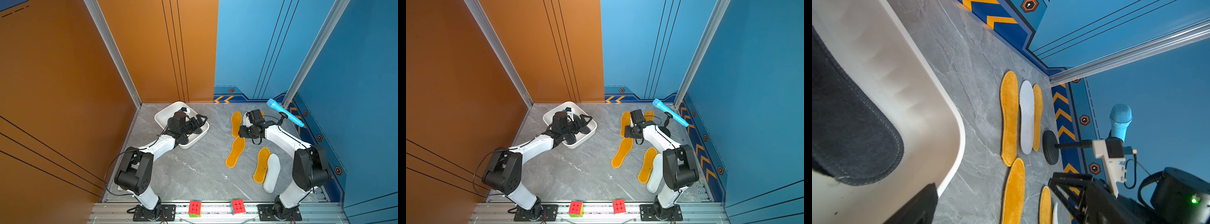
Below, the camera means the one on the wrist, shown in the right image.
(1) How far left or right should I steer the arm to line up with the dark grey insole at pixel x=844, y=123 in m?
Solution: 0.157m to the left.
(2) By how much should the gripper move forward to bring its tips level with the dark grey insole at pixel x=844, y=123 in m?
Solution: 0.058m.
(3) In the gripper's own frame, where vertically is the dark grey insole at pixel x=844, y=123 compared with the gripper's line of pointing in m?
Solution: 0.007m up.
